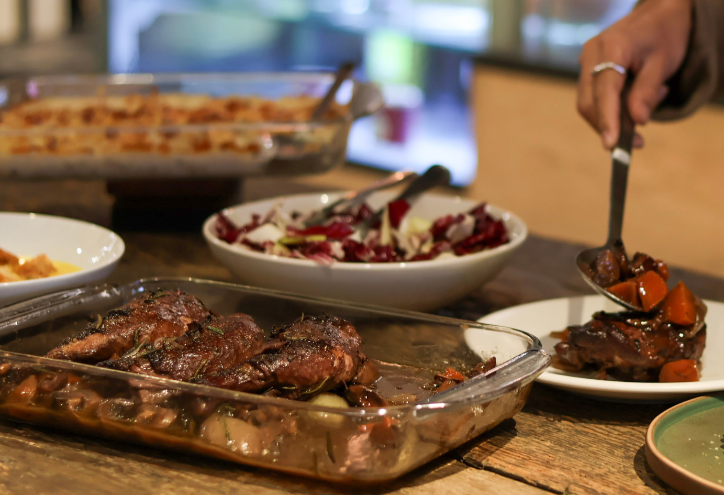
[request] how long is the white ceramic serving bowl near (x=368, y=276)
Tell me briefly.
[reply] 0.244 m end to end.
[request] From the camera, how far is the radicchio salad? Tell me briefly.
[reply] About 1.002 m from the camera.
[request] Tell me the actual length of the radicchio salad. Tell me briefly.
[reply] It's 0.261 m long.
